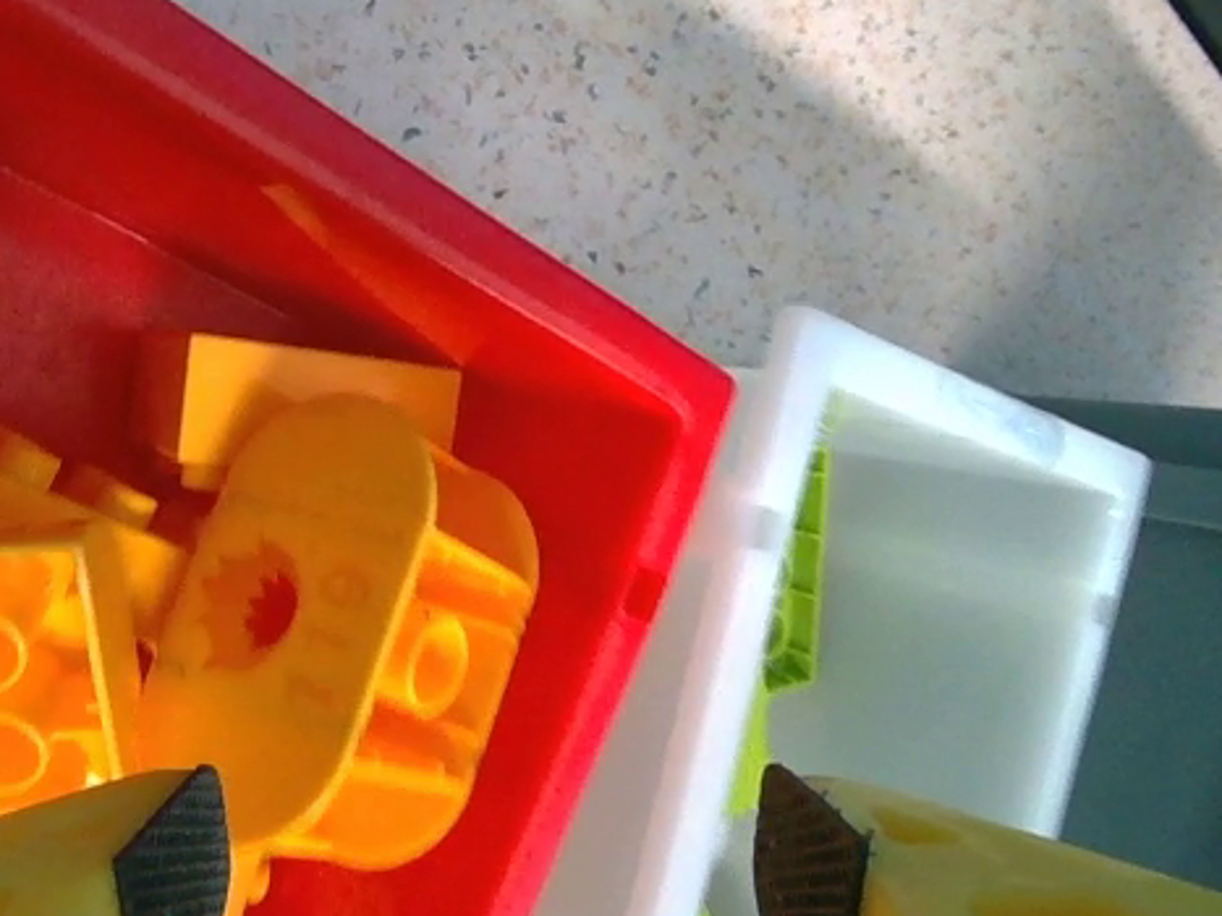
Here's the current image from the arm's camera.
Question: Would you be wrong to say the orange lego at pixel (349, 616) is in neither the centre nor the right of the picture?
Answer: no

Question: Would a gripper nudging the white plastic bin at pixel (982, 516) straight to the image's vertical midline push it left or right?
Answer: left

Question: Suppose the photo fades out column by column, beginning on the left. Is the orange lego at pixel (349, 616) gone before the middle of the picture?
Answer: yes

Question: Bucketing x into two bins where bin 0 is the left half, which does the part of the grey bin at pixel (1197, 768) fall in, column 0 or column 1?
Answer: column 1

